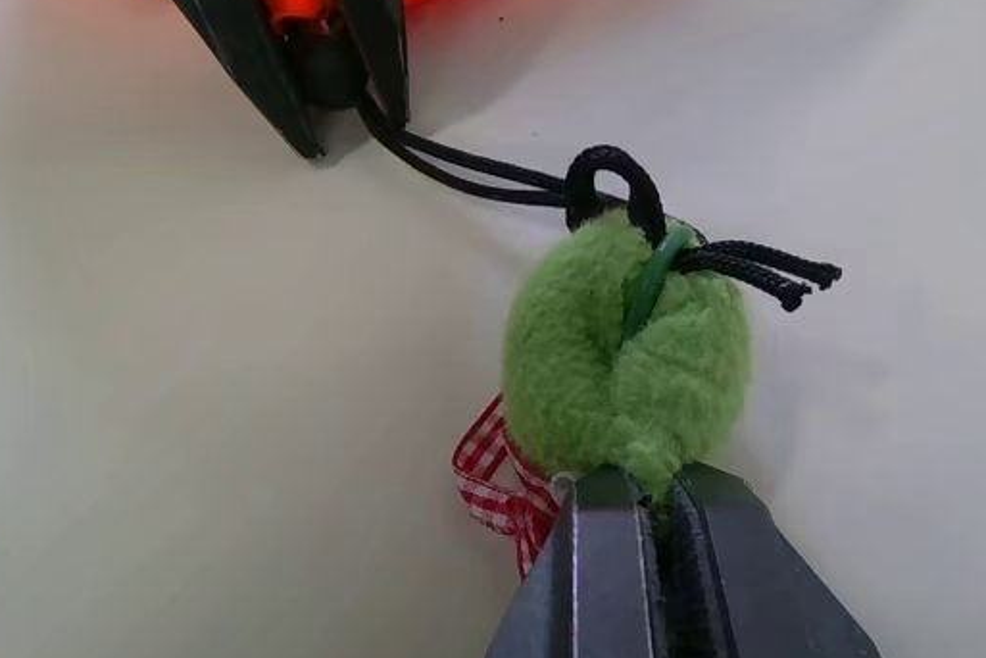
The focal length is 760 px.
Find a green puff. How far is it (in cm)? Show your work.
Pixel: (642, 404)
Opposite edges: (517, 300), (728, 431)
Span in pixels = √((728 - 517)² + (431 - 300)²) = 248 px
Actual span ≈ 3.3 cm
Distance = focal length × actual span / span in pixels = 760 × 3.3 / 248 = 10.1 cm
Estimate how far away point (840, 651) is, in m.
0.06
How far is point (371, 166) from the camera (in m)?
0.14
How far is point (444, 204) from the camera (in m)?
0.14
